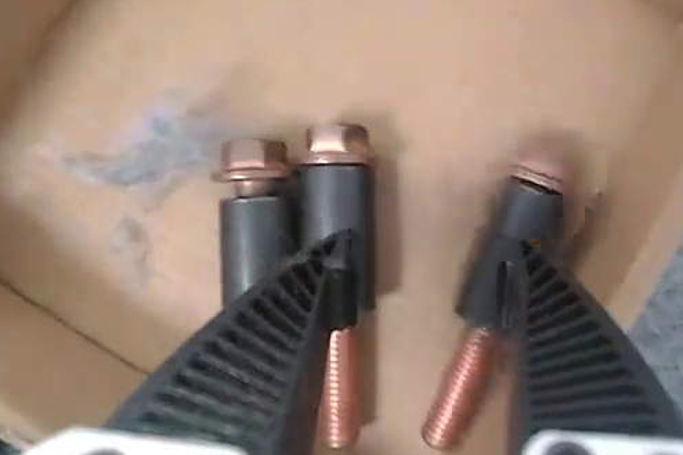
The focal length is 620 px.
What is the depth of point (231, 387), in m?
0.084
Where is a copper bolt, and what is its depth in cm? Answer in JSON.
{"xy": [465, 382], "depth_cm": 14.9}
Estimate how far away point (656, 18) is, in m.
0.164
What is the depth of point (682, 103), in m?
0.142
